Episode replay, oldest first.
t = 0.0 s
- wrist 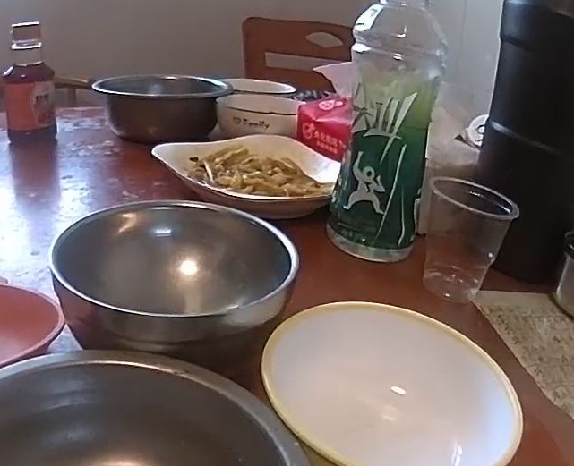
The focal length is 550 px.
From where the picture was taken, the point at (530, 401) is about 30 centimeters away.
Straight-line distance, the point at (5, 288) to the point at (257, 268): 13 centimeters.
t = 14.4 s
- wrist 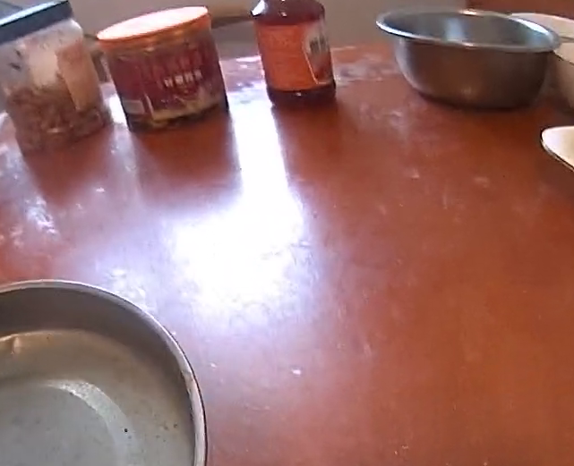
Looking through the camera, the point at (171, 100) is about 47 centimeters away.
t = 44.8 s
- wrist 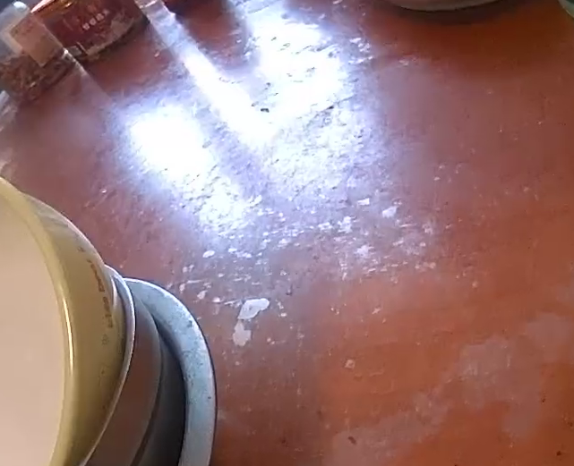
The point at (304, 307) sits 20 centimeters from the camera.
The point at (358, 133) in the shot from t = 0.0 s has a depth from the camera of 39 centimeters.
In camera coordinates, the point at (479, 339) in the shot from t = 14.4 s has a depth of 24 centimeters.
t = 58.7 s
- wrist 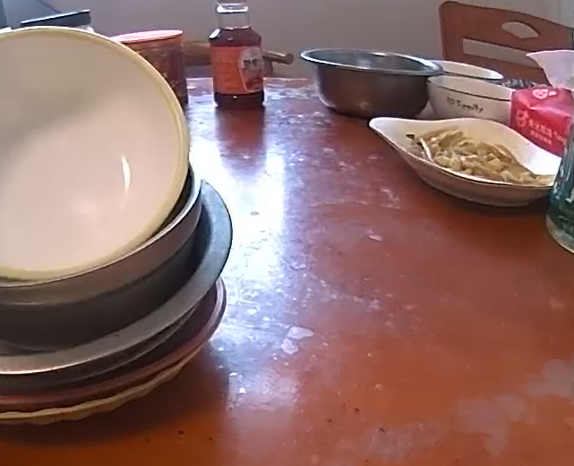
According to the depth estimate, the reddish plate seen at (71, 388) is 17 centimeters from the camera.
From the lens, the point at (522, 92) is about 53 centimeters away.
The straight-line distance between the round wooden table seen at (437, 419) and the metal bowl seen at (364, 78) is 48 centimeters.
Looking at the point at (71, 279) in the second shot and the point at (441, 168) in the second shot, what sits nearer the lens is the point at (71, 279) in the second shot.
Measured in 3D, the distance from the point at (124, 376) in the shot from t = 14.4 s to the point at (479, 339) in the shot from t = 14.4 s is 16 centimeters.
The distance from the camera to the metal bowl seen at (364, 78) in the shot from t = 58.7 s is 62 centimeters.
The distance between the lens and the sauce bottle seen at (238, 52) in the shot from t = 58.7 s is 65 centimeters.
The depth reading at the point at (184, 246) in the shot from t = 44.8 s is 26 centimeters.
